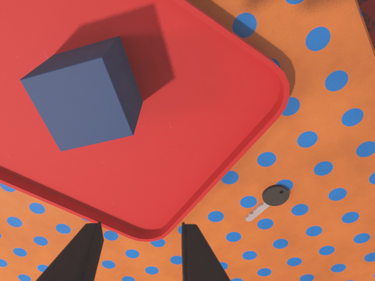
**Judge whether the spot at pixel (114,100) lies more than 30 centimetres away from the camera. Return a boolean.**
false

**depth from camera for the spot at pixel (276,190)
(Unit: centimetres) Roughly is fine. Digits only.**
28

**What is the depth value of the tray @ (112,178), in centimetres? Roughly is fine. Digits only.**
27

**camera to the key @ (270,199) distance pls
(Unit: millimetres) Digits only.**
286

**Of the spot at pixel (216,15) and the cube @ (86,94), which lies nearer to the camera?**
cube @ (86,94)

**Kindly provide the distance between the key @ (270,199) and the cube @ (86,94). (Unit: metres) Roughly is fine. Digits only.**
0.20

